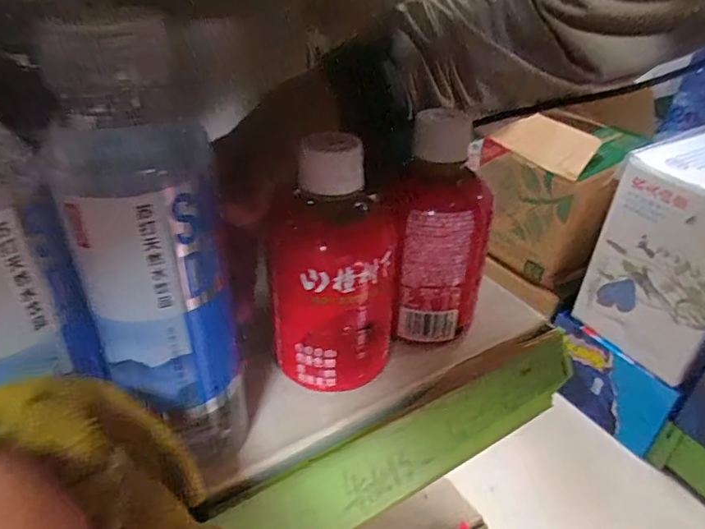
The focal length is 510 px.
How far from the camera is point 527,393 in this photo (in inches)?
12.67

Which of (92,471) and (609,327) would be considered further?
(609,327)

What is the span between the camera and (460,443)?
0.972ft

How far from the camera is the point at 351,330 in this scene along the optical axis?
0.874 ft

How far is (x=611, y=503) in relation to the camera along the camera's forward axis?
101.7cm

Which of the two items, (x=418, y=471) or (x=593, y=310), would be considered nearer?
(x=418, y=471)

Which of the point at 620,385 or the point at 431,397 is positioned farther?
the point at 620,385

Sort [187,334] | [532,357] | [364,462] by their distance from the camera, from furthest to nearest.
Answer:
[532,357] > [364,462] > [187,334]

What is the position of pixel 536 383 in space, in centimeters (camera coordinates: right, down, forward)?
(11.4, 7.4, 32.6)

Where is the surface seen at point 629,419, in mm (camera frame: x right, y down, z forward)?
(566, 316, 1073)

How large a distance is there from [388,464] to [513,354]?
105mm

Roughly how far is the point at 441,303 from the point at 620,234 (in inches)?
32.83

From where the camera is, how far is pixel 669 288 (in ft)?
3.076

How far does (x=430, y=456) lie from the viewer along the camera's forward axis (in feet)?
0.948

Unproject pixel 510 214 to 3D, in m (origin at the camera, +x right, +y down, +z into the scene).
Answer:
(0.338, -0.107, 1.115)

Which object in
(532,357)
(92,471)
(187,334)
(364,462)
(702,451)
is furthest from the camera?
(702,451)

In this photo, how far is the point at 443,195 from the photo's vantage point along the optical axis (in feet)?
0.943

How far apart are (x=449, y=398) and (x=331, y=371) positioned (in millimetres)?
72

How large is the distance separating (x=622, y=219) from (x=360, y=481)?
35.44 inches

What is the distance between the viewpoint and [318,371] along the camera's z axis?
0.909ft

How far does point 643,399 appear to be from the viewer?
3.394 feet

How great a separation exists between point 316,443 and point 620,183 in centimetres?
89.8

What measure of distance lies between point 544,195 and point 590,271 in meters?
0.182
